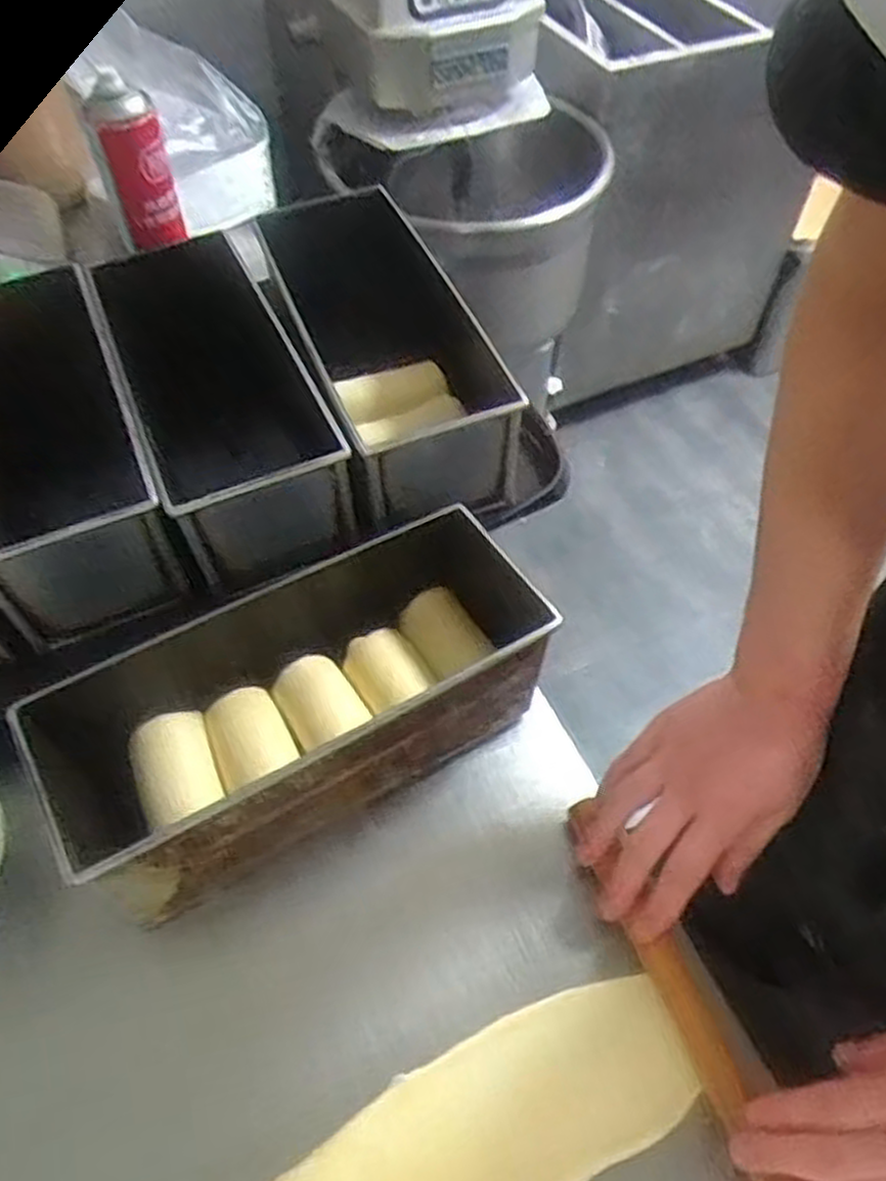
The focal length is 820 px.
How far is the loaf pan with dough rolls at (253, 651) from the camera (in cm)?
57.2
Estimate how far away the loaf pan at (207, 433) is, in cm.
65.6
